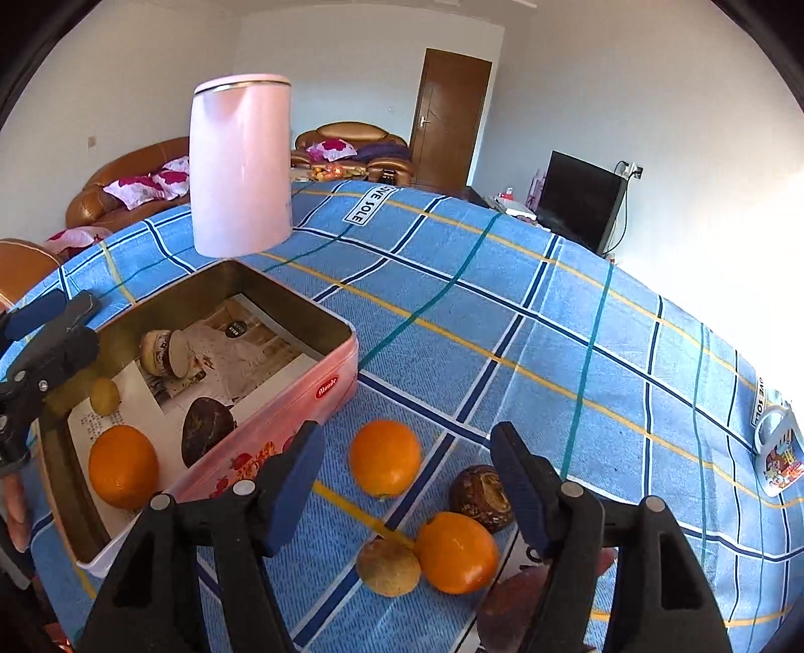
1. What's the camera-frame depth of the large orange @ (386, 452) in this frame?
Maybe 139 millimetres.
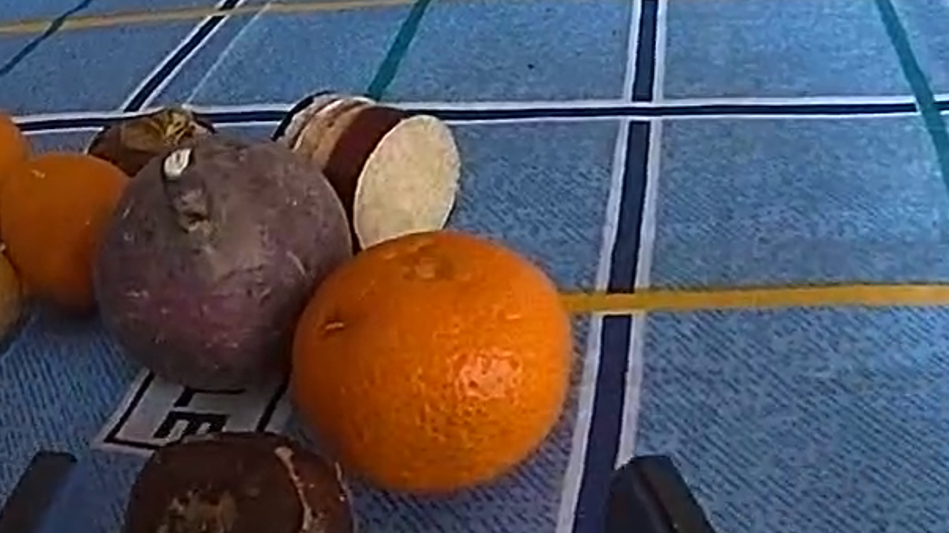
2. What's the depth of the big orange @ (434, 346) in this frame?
Maybe 146 millimetres.
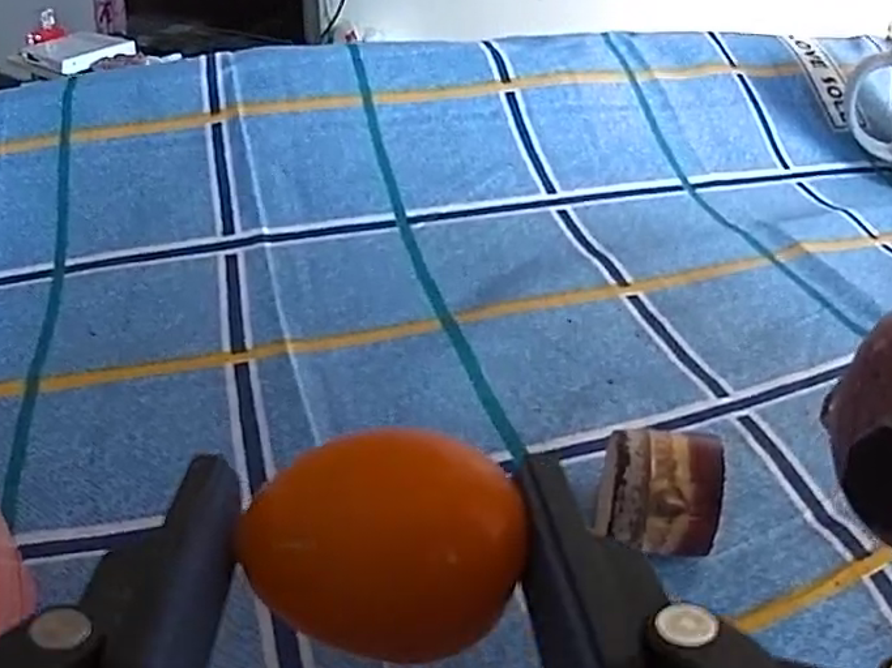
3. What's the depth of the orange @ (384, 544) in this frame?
Maybe 98 millimetres.
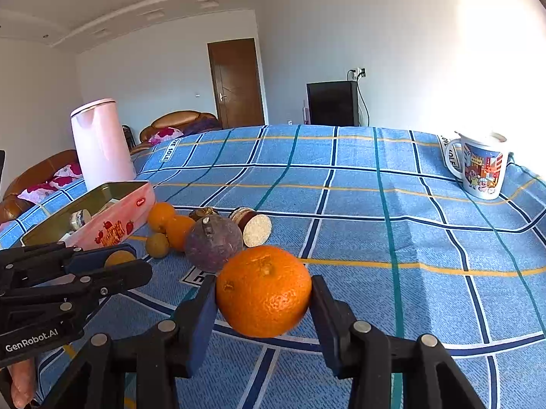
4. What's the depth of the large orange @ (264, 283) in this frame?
Maybe 97 millimetres.
